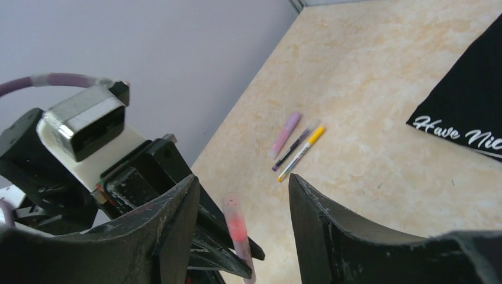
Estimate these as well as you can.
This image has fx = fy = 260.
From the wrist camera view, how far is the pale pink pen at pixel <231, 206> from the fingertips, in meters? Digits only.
0.026
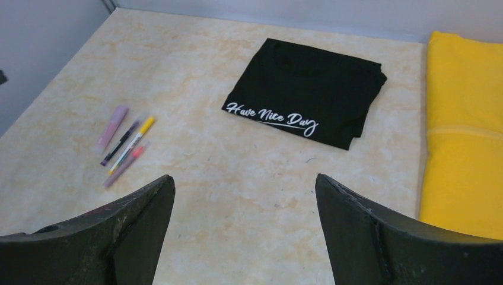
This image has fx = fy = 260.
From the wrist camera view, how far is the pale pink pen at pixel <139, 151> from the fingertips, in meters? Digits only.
0.426
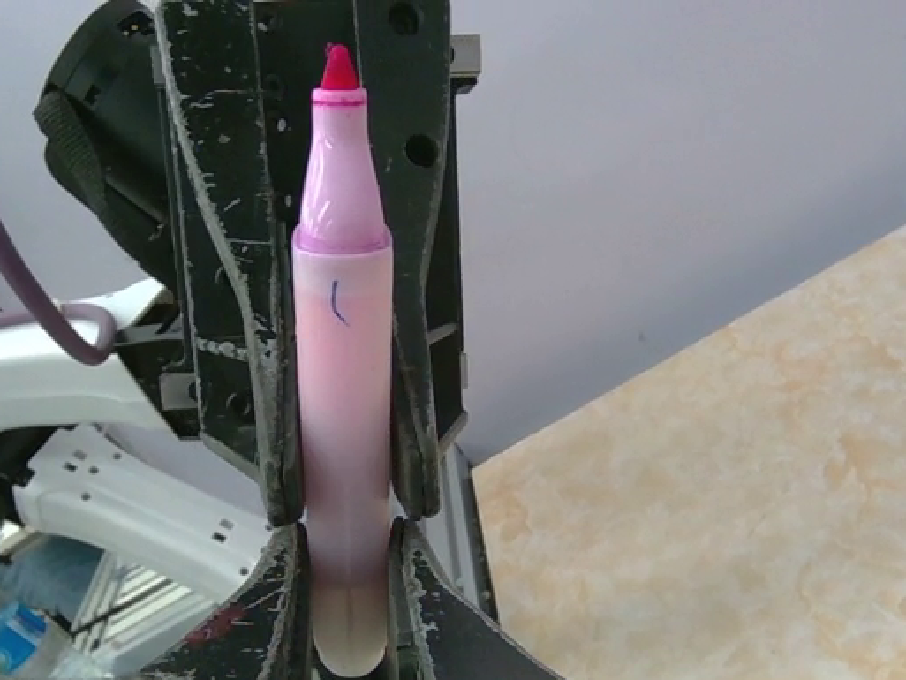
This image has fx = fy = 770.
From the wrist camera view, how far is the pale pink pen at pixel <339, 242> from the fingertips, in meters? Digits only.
0.064
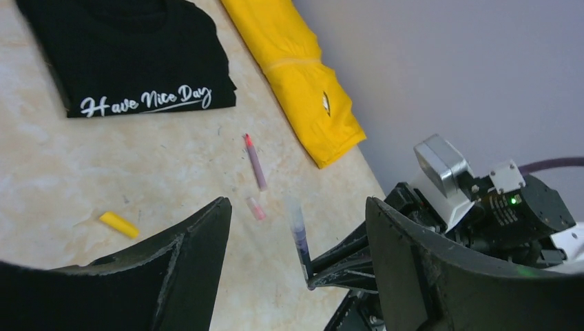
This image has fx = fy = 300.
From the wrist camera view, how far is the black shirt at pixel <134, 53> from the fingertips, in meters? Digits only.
0.373
